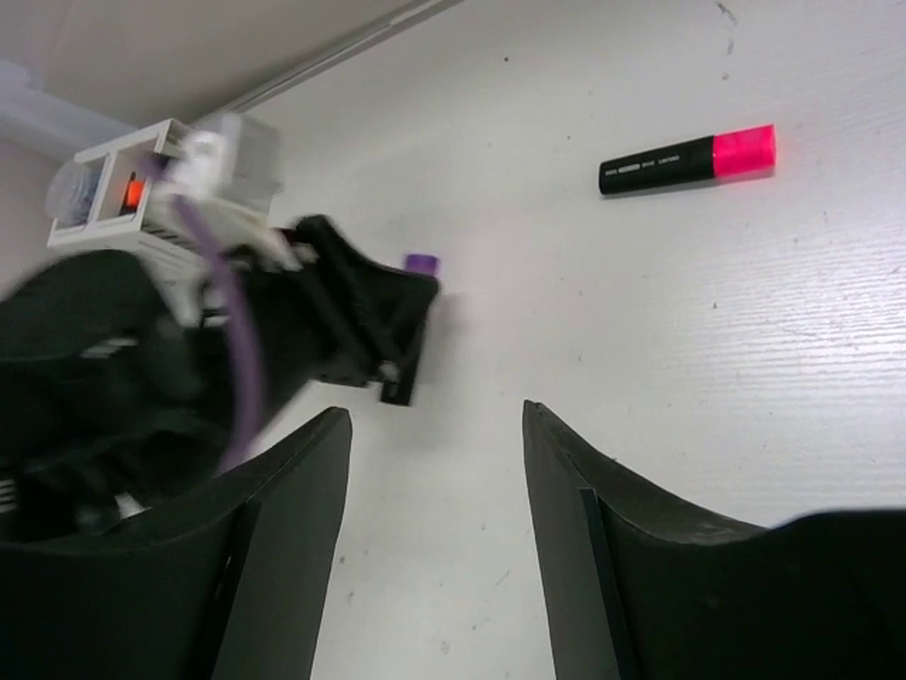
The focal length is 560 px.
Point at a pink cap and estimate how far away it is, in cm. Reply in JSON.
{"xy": [746, 149], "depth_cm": 32.4}
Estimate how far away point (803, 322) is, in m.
0.302
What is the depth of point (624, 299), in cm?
35.9
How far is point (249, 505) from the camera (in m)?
0.082
